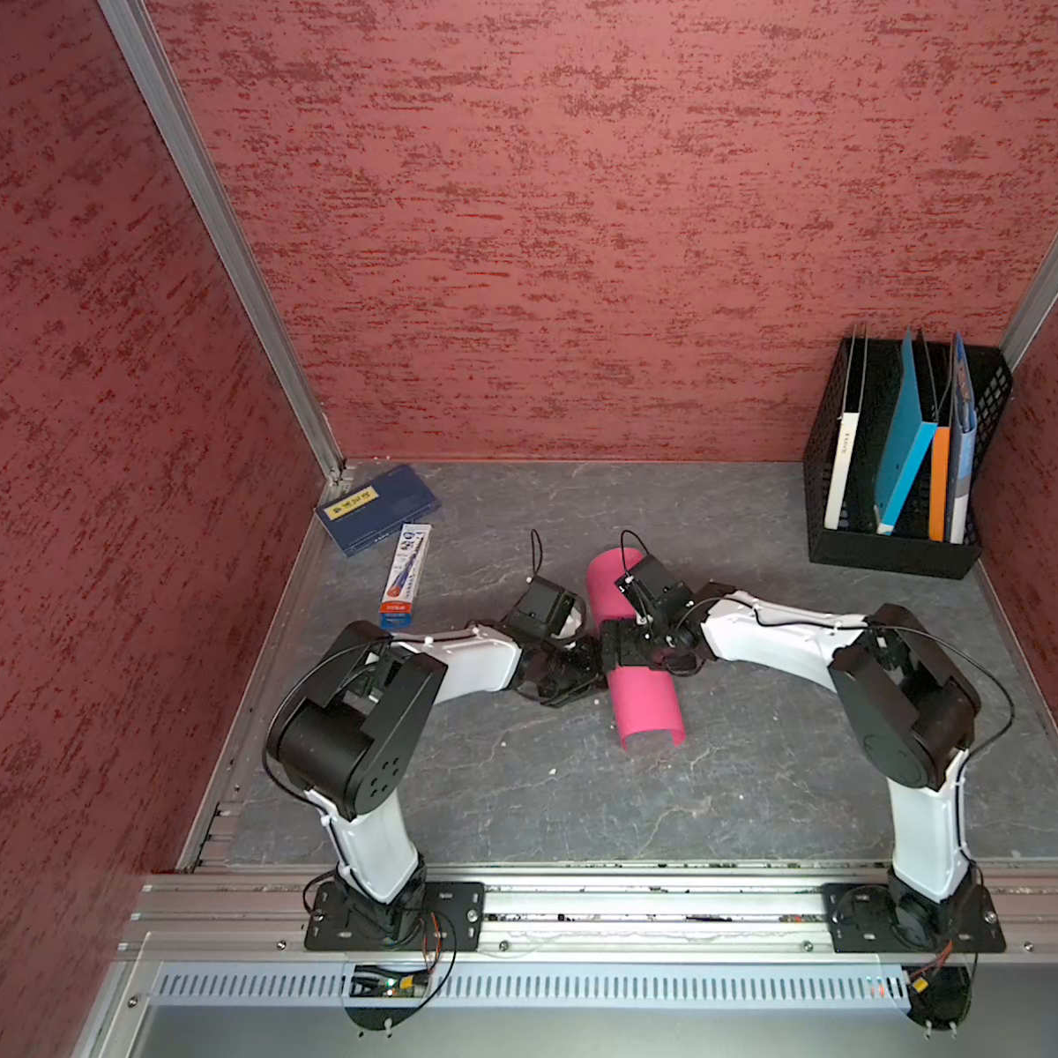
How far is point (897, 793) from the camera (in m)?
0.580
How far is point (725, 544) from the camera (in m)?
1.121
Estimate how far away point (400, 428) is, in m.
1.215
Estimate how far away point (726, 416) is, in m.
1.189
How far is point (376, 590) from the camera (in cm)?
104.3
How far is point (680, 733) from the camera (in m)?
0.891
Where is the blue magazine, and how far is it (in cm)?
(964, 432), 85.7 cm
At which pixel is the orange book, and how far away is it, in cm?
(940, 478), 92.9 cm
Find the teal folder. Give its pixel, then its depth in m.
(905, 444), 0.902 m
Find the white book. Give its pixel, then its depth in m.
(849, 414), 0.880 m
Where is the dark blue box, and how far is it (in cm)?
(376, 510), 114.0 cm
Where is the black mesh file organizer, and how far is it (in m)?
(994, 376), 1.025 m
